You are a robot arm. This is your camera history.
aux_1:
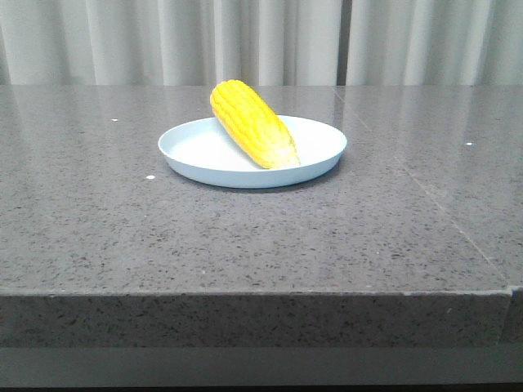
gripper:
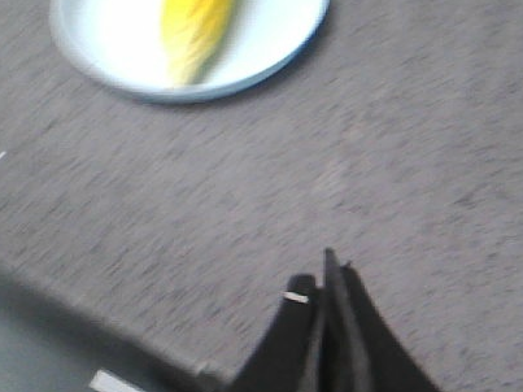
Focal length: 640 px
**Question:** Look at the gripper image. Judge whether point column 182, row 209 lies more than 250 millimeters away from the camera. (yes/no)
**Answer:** Yes

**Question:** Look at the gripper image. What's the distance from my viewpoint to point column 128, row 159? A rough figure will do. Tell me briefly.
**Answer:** Depth: 386 millimeters.

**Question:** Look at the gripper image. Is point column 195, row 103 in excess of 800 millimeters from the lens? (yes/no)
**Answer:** No

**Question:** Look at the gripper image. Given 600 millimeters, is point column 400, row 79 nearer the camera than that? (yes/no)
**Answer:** Yes

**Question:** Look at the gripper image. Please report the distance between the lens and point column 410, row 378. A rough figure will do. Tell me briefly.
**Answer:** Somewhere near 79 millimeters.

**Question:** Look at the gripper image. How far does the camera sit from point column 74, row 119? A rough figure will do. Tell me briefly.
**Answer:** Maybe 404 millimeters.

